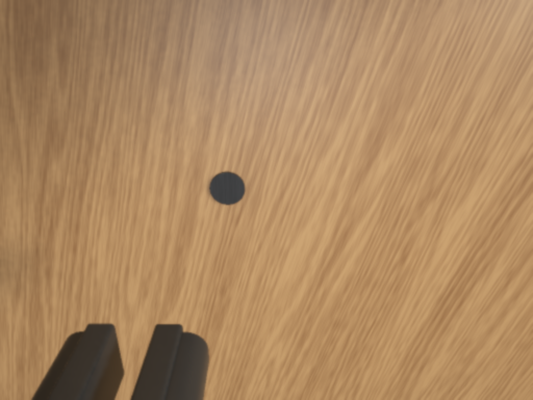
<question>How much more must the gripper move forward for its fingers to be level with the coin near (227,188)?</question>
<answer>4.6 inches</answer>
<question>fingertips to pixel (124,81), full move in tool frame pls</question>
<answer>1.3 inches to the left, then 1.9 inches up, then 4.7 inches forward</answer>
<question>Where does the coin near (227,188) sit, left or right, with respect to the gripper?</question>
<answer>right</answer>
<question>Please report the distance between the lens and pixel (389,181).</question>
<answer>8.6 inches</answer>
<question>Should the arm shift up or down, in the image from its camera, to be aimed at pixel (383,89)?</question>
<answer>up</answer>
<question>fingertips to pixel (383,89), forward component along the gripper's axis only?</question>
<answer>4.7 inches</answer>
